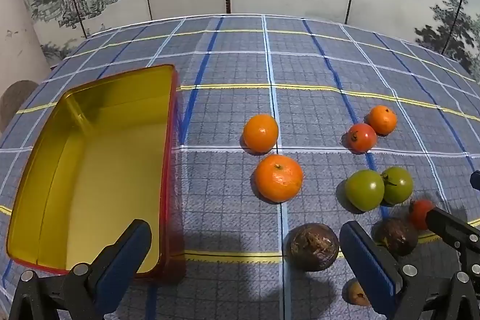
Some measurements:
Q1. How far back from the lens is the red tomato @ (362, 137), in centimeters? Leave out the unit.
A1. 20.9

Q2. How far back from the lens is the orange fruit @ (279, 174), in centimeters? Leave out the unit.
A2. 17.5

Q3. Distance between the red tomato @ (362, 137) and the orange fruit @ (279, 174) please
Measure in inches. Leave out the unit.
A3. 4.2

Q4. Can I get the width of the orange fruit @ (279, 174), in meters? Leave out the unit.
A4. 0.040

